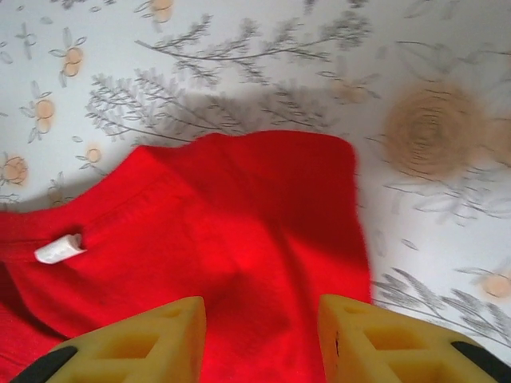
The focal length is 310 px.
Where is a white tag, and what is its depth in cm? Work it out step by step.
Pixel: (65, 247)
Edges: (56, 240), (63, 259)
Size in the image = √((63 - 56)² + (259 - 240)²) = 20 px
Real size ≈ 1.0 cm
Depth = focal length · real size / size in the image = 310 · 1.0 / 20 = 15.5 cm
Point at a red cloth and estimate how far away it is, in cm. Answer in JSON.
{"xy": [243, 223], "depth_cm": 13.3}
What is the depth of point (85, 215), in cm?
15.6
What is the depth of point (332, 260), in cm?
13.1
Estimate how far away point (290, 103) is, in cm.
15.7
